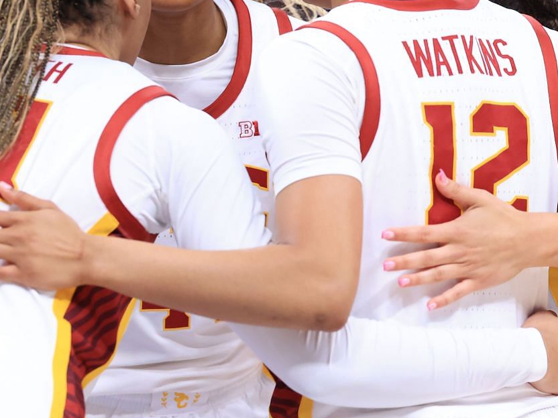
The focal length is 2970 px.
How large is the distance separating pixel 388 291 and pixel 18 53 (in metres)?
0.80

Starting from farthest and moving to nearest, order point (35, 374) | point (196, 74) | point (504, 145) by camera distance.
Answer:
point (196, 74) > point (504, 145) > point (35, 374)

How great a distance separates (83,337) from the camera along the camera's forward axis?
4.72 metres

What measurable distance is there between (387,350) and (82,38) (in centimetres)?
74

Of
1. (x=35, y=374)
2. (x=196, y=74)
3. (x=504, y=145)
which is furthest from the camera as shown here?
(x=196, y=74)

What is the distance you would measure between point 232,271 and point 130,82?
0.42 metres

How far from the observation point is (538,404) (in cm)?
526

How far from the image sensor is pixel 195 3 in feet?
21.5

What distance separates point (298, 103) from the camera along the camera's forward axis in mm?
4974

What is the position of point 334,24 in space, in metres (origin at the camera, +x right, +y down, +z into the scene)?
(0.10, -0.32, 5.18)

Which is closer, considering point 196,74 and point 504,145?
point 504,145

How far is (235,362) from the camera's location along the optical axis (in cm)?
624

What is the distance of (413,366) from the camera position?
5.00m

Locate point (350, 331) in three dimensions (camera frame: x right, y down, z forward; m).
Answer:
(0.12, 0.21, 4.99)

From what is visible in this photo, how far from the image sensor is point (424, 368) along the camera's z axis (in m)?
5.00

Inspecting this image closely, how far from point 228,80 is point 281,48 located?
1416 mm

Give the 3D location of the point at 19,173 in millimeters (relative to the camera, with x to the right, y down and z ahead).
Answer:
(-412, -57, 4692)

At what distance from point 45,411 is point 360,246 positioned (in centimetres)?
71

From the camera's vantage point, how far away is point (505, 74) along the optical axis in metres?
5.28

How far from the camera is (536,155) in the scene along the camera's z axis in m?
5.33

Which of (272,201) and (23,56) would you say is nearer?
(23,56)

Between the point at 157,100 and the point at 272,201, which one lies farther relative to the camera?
the point at 272,201

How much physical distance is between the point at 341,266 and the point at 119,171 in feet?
1.28
